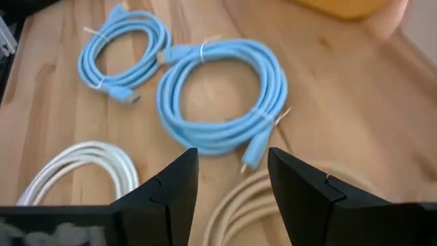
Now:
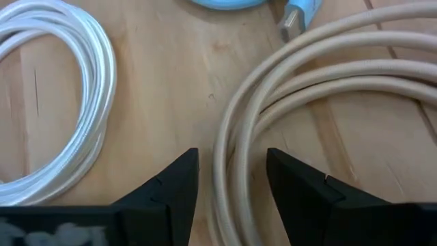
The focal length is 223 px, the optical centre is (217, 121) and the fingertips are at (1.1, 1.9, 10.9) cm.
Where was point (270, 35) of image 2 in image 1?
[236, 171]
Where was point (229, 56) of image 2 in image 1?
[212, 184]
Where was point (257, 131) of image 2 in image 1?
[227, 238]
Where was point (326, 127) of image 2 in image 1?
[272, 235]
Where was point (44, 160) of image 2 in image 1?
out of view
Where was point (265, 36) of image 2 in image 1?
[234, 171]
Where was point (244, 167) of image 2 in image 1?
out of view
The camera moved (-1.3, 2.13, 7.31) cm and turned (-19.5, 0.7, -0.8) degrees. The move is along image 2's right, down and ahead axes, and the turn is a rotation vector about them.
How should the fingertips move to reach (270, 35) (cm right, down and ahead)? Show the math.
In image 1: (236, 171)
Lens distortion: small
Corrected for the turn = (236, 171) rotated by (19.5, -0.7, 0.8) degrees = (233, 94)
Disparity in y = 94 - 35 = 59 px
Pixels from centre = 94 - 121 = -27 px
Depth = (focal length * move down - pixels from centre * move ahead) / disparity = (223 * 2.13 - (-27) * 7.31) / 59 = (474.99 - (-197.37)) / 59 = 672.36 / 59 = 11.4 cm
Right of the camera = (x - centre x) * depth / focal length = (270 - 217) * 11.4 / 223 = 2.7 cm
Down from the camera = (y - centre y) * depth / focal length = (35 - 121) * 11.4 / 223 = -4.4 cm
From the fingertips = (right, down, depth) - fingertips = (2.7, -4.4, 11.4) - (1.1, 1.9, 10.9) = (1.6, -6.3, 0.5) cm
Would the fingertips close on that exact spot? no
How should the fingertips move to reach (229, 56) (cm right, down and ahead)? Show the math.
In image 1: (212, 184)
Lens distortion: small
Corrected for the turn = (212, 184) rotated by (19.5, -0.7, 0.8) degrees = (209, 106)
Disparity in y = 106 - 56 = 50 px
Pixels from centre = 106 - 121 = -15 px
Depth = (focal length * move down - pixels from centre * move ahead) / disparity = (223 * 2.13 - (-15) * 7.31) / 50 = (474.99 - (-109.65)) / 50 = 584.64 / 50 = 11.7 cm
Right of the camera = (x - centre x) * depth / focal length = (229 - 217) * 11.7 / 223 = 0.6 cm
Down from the camera = (y - centre y) * depth / focal length = (56 - 121) * 11.7 / 223 = -3.4 cm
From the fingertips = (right, down, depth) - fingertips = (0.6, -3.4, 11.7) - (1.1, 1.9, 10.9) = (-0.5, -5.3, 0.8) cm
Would the fingertips close on that exact spot? no
